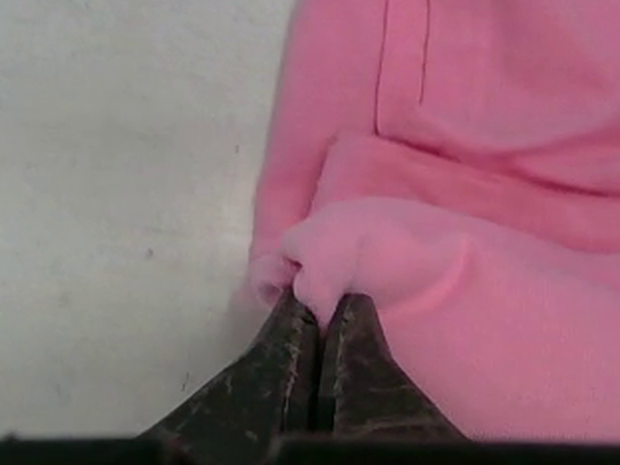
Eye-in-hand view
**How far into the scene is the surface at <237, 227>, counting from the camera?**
About 0.268 meters.

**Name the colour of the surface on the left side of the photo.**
Off-white or light grey

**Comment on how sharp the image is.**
The image is rather soft and slightly blurry, with little fine detail.

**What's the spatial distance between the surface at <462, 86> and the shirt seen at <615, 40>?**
About 0.059 meters.

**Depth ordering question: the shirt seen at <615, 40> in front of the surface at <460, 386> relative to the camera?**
No.

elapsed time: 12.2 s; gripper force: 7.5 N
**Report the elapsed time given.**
12.2 s

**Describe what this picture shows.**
A dark two-fingered gripper is pinching the edge of a folded pink fabric item lying on a pale surface.

